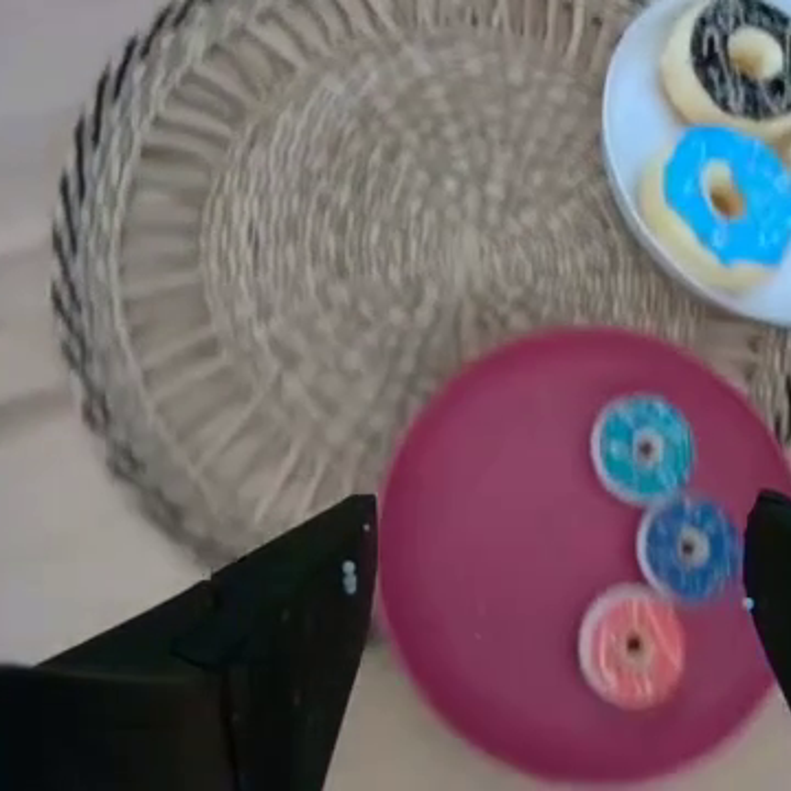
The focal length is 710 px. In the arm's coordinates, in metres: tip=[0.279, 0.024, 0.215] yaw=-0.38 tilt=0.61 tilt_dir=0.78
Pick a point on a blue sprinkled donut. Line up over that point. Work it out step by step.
Blue sprinkled donut: at (644, 453)
Going straight down, the gripper lands at: (367, 544)
Offset right in the image ≈ 0.123 m
Offset up in the image ≈ 0.040 m
Image right, in the arm's axes = (cos(yaw), sin(yaw)) = (cos(-0.38), sin(-0.38)) = (0.929, -0.371)
Image up, in the arm's axes = (-sin(yaw), cos(yaw)) = (0.371, 0.929)
Move = offset right · image right + offset up · image up = 0.123 · (0.929, -0.371) + 0.040 · (0.371, 0.929) = (0.129, -0.008) m
Target = tip + move = (0.279, 0.024) + (0.129, -0.008) = (0.408, 0.016) m
Length of the move = √(0.129² + (-0.008)²) = 0.129 m
Lined up already (within 0.02 m)? 0.129 ≥ 0.02, so no
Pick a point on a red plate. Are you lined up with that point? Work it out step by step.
Red plate: at (506, 539)
Going straight down, the gripper lands at: (367, 544)
Offset right in the image ≈ 0.060 m
Offset up in the image ≈ 0.003 m
Image right, in the arm's axes = (cos(yaw), sin(yaw)) = (cos(-0.38), sin(-0.38)) = (0.929, -0.371)
Image up, in the arm's axes = (-sin(yaw), cos(yaw)) = (0.371, 0.929)
Move = offset right · image right + offset up · image up = 0.060 · (0.929, -0.371) + 0.003 · (0.371, 0.929) = (0.057, -0.019) m
Target = tip + move = (0.279, 0.024) + (0.057, -0.019) = (0.336, 0.005) m
Length of the move = √(0.057² + (-0.019)²) = 0.060 m
Lined up (within 0.02 m)? 0.060 ≥ 0.02, so no
